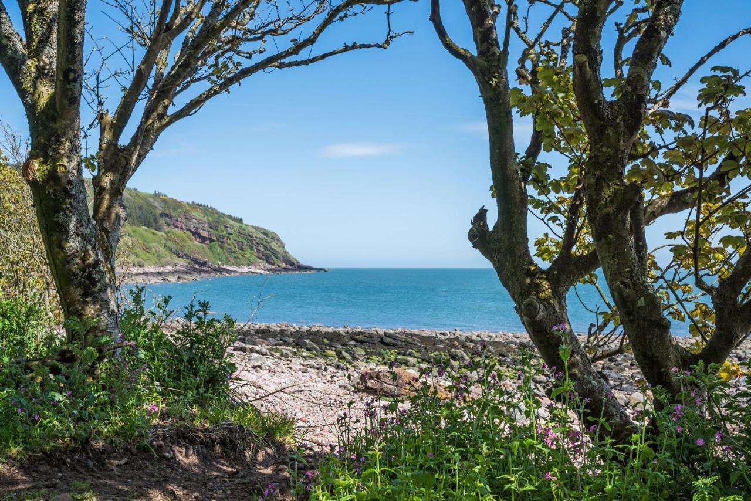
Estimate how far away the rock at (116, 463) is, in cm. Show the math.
Edges: (105, 462), (128, 460)
Real size ≈ 17.6 cm
Size in pixels = sqrt((128 - 105)^2 + (462 - 460)^2) = 23 px
Focal length ≈ 530 px
Depth = focal length * real size / size in pixels = 530 * 17.6 / 23 = 405.6 cm
